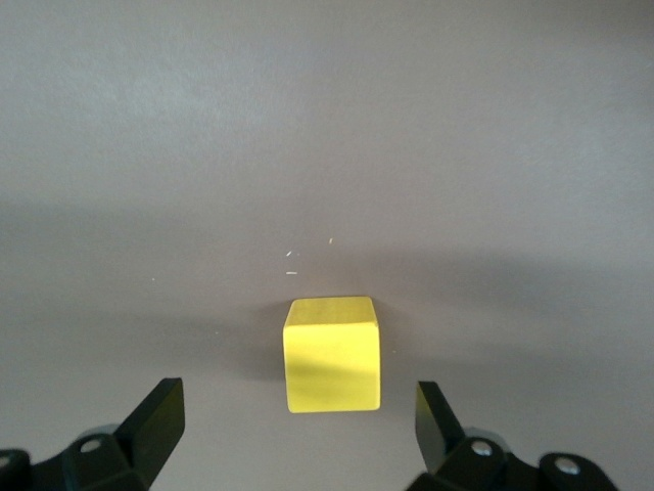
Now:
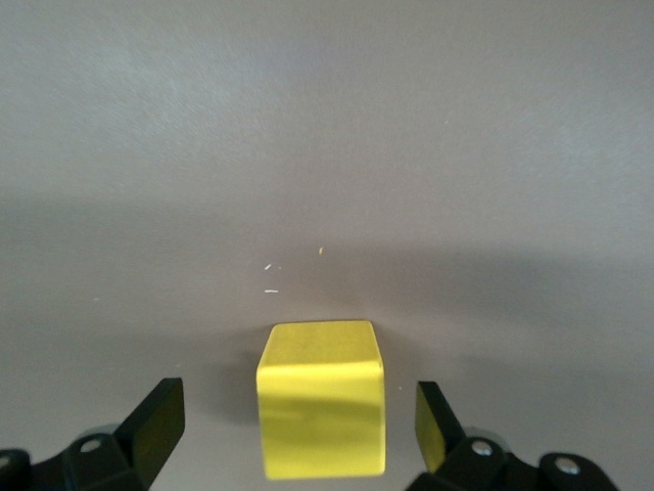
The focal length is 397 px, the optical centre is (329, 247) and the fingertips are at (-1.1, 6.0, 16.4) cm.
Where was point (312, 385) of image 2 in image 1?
[324, 340]
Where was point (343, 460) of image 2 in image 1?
[348, 399]
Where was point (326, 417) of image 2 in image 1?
[334, 368]
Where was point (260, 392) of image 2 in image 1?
[285, 344]
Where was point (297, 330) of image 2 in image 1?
[312, 303]
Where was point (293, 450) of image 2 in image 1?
[310, 390]
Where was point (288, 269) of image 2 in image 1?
[305, 255]
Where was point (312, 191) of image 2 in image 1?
[323, 195]
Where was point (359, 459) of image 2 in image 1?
[360, 398]
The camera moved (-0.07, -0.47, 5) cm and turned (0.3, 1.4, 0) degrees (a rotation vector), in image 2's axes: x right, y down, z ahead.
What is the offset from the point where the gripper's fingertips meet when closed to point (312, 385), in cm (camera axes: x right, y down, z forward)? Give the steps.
Match in image 1: (324, 340)
Lens distortion: small
Without the rotation = (324, 340) rotated by (-0.3, -1.4, 0) degrees = (314, 342)
Disparity in y = 342 - 385 = -43 px
Pixels from centre = 342 - 247 = 95 px
Depth = (focal length * move down - pixels from centre * move ahead) / disparity = (397 * (-0.47) - 95 * 5) / (-43) = (-186.59 - 475) / (-43) = -661.59 / (-43) = 15.4 cm
Right of the camera = (x - centre x) * depth / focal length = (312 - 329) * 15.4 / 397 = -0.7 cm
Down from the camera = (y - centre y) * depth / focal length = (385 - 247) * 15.4 / 397 = 5.4 cm
From the fingertips = (right, down, depth) - fingertips = (-0.7, 5.4, 15.4) - (-1.1, 6.0, 16.4) = (0.4, -0.6, -1.0) cm
Between the fingers? yes
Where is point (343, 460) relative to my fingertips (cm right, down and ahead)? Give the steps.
Match in image 1: (348, 399)
Lens distortion: small
Without the rotation = (348, 399) rotated by (-0.3, -1.4, 0) degrees = (338, 401)
Disparity in y = 401 - 460 = -59 px
Pixels from centre = 401 - 247 = 154 px
Depth = (focal length * move down - pixels from centre * move ahead) / disparity = (397 * (-0.47) - 154 * 5) / (-59) = (-186.59 - 770) / (-59) = -956.59 / (-59) = 16.2 cm
Right of the camera = (x - centre x) * depth / focal length = (343 - 329) * 16.2 / 397 = 0.6 cm
Down from the camera = (y - centre y) * depth / focal length = (460 - 247) * 16.2 / 397 = 8.7 cm
From the fingertips = (right, down, depth) - fingertips = (0.6, 8.7, 16.2) - (-1.1, 6.0, 16.4) = (1.7, 2.7, -0.2) cm
Between the fingers? no
